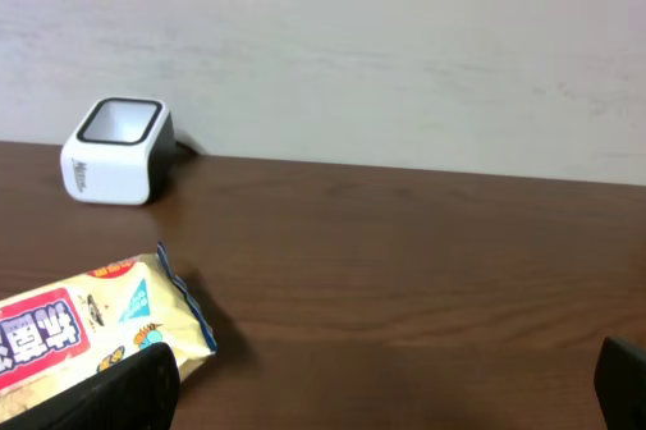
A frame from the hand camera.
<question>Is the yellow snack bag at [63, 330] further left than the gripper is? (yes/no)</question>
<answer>yes</answer>
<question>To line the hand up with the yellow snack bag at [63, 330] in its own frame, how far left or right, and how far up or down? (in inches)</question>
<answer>The sideways and vertical offset from the gripper's axis to the yellow snack bag at [63, 330] is 7.0 in left and 3.1 in down.</answer>
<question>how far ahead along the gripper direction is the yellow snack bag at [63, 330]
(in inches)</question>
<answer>The yellow snack bag at [63, 330] is 4.5 in ahead.</answer>
